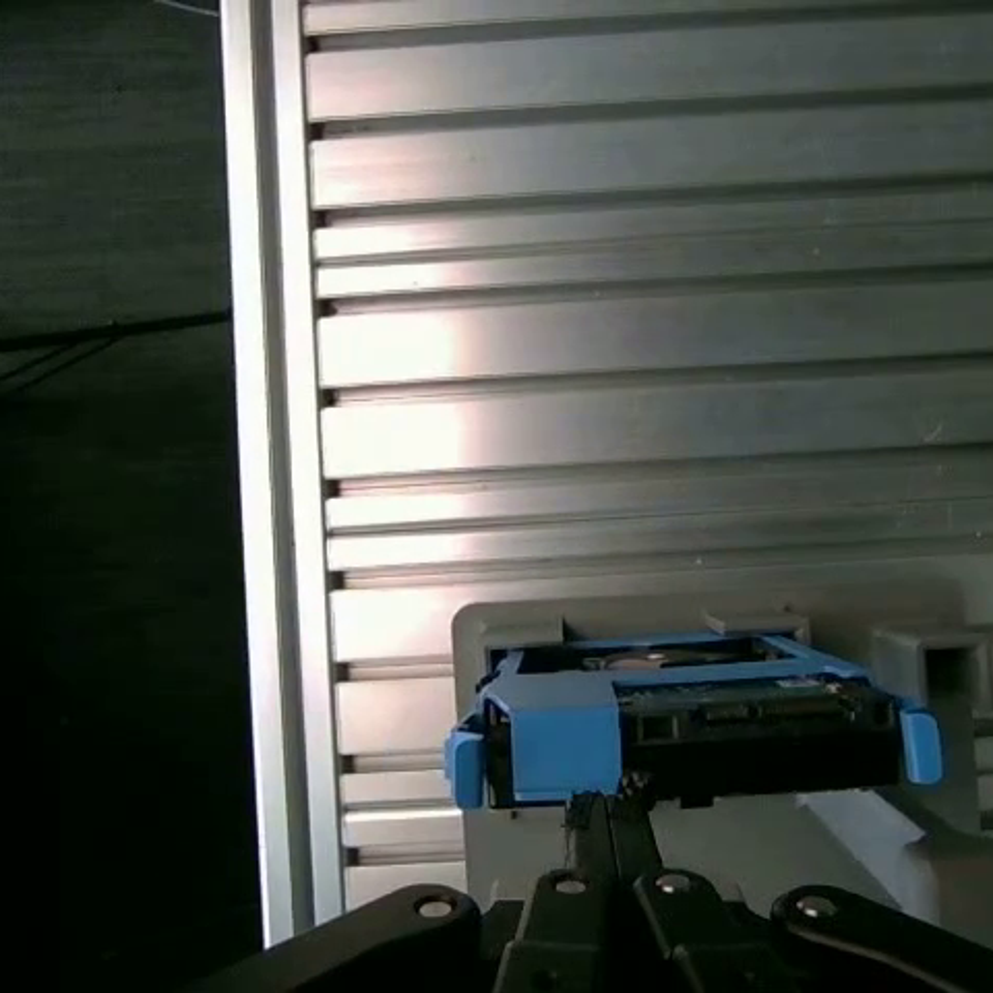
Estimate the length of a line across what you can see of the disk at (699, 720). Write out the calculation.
Real span: about 11.2 cm
Opposite edges: (453, 727), (930, 714)
Span in pixels = sqrt((930 - 453)^2 + (727 - 714)^2) = 477 px
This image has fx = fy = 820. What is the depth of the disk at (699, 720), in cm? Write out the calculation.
Depth = focal length * real span / span in pixels = 820 * 11.2 / 477 = 19.3 cm
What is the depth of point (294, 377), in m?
0.35
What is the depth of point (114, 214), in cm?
115.7
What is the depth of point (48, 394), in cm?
114.5
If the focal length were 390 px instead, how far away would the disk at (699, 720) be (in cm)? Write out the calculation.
Depth = focal length * real span / span in pixels = 390 * 11.2 / 477 = 9.2 cm
